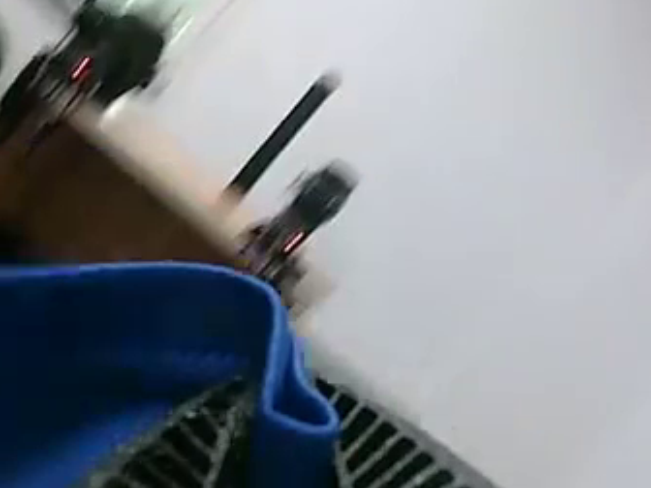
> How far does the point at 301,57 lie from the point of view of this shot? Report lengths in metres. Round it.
2.17 metres.
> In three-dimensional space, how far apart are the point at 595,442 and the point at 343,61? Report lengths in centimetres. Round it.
110 centimetres.
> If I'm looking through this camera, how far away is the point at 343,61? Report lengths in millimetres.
2156 millimetres.
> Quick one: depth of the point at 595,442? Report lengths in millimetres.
1541 millimetres.
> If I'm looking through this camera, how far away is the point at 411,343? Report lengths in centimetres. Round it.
206 centimetres.
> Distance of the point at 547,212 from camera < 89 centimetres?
No.
